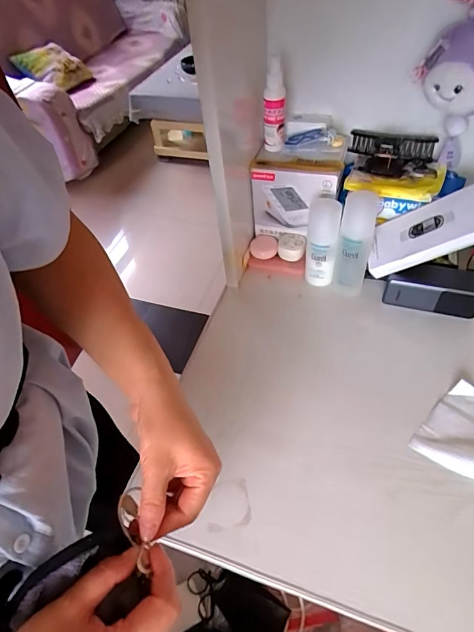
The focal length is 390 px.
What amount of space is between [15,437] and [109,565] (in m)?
0.123

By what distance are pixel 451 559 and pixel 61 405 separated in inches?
16.22

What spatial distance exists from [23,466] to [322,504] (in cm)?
30.6

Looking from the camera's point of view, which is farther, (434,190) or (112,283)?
(434,190)

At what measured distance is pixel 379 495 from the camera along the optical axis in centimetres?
43.0

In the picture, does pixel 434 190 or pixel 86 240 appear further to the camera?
pixel 434 190

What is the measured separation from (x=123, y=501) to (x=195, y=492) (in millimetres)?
70

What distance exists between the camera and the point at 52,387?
1.150 feet

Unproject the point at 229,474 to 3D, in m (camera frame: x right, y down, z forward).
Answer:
(-0.009, 0.187, 0.458)

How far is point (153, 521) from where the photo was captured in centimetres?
29.6

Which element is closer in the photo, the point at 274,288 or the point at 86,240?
the point at 86,240

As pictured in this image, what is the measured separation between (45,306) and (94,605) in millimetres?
249

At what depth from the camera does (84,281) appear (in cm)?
36.8

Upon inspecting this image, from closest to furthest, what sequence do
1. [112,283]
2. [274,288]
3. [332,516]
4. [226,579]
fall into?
[112,283] < [332,516] < [226,579] < [274,288]

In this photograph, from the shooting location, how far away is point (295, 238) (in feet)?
2.143

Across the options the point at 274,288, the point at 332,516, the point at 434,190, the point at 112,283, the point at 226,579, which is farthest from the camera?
the point at 274,288

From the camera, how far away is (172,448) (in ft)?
1.014

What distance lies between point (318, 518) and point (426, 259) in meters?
0.363

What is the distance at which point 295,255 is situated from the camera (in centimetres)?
64.3

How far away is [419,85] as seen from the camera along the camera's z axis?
49.6 centimetres

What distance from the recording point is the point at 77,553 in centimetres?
27.4

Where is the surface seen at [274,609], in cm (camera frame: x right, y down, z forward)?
(4.2, 33.2, 43.8)

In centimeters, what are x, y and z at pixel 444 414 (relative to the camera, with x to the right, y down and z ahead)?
(25.6, 12.2, 48.1)
